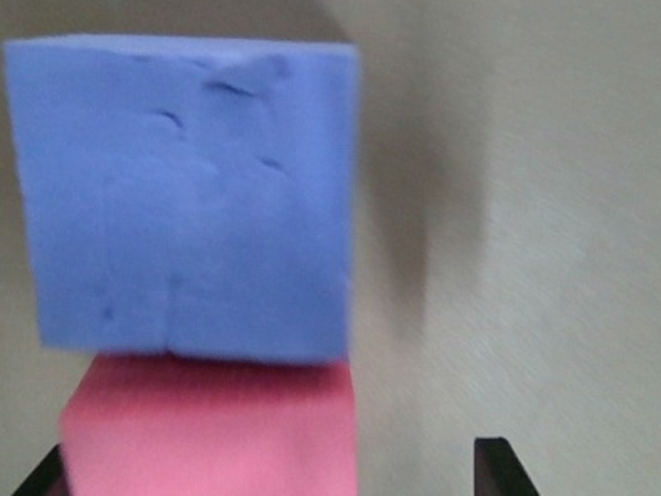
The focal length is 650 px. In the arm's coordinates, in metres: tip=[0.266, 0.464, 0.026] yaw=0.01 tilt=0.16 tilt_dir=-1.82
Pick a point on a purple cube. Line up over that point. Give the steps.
Purple cube: pixel (189, 202)
Spot straight below the gripper: (284, 447)
Offset right in the picture ≈ -0.012 m
Offset up in the picture ≈ 0.073 m
Picture right, in the arm's axes = (cos(yaw), sin(yaw)) = (cos(0.01), sin(0.01)) = (1.000, 0.010)
Picture up, in the arm's axes = (-sin(yaw), cos(yaw)) = (-0.010, 1.000)
Move = offset right × picture right + offset up × picture up = -0.012 × (1.000, 0.010) + 0.073 × (-0.010, 1.000) = (-0.013, 0.073) m
Target = tip + move = (0.266, 0.464) + (-0.013, 0.073) = (0.253, 0.537) m
Length of the move = √((-0.013)² + 0.073²) = 0.074 m
Lined up before moving (within 0.02 m)? 0.074 ≥ 0.02, so no
